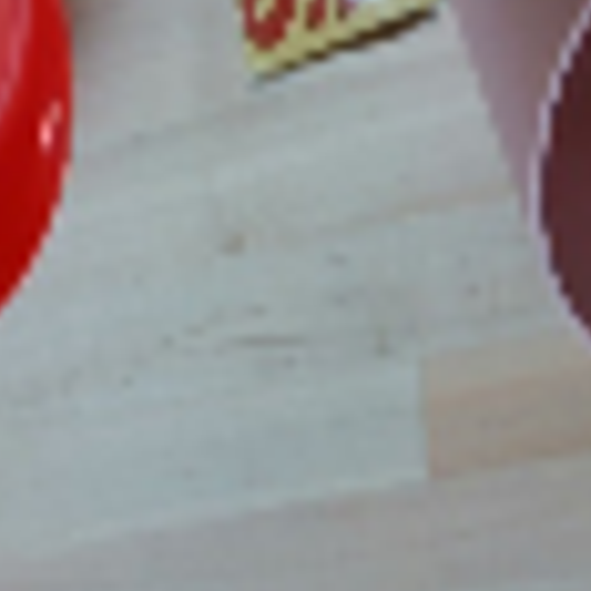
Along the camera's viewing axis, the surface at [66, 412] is 363 mm out.
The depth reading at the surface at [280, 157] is 337 mm.
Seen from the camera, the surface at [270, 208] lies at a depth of 342 mm.
